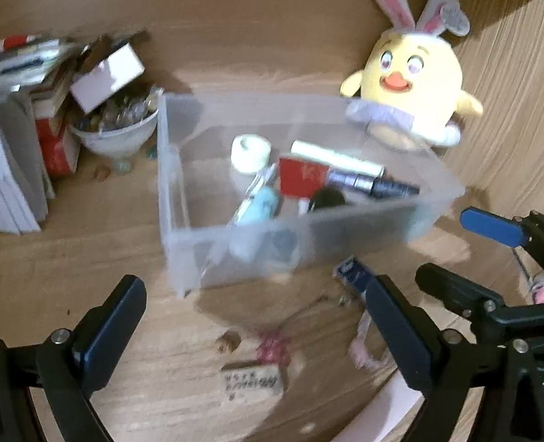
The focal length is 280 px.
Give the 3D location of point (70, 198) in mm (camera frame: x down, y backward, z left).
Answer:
(-19, -225, 200)

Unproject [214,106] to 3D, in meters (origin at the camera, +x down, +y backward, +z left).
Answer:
(-0.109, -0.246, 0.055)

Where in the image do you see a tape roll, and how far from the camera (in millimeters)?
[250,152], 264 millimeters

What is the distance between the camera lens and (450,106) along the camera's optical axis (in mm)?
291

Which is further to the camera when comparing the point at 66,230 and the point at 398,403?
the point at 66,230

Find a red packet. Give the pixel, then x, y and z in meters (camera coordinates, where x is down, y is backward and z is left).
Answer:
(302, 176), at (-0.043, -0.266, -0.029)

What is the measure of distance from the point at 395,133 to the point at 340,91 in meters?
0.155

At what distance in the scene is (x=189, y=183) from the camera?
0.264 metres

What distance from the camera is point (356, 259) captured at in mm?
234

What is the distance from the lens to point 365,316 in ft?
0.672

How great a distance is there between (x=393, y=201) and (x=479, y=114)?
0.222 metres

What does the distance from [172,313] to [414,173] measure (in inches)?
10.68

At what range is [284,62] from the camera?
1.123 feet

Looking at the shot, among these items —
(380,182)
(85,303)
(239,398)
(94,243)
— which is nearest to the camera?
(239,398)

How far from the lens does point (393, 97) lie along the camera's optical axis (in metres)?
0.309

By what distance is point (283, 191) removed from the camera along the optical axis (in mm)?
247

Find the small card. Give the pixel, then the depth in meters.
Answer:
(254, 381), 0.154 meters

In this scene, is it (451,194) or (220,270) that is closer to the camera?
(220,270)

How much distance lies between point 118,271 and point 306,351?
15.5 cm

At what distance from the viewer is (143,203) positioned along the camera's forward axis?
0.789ft
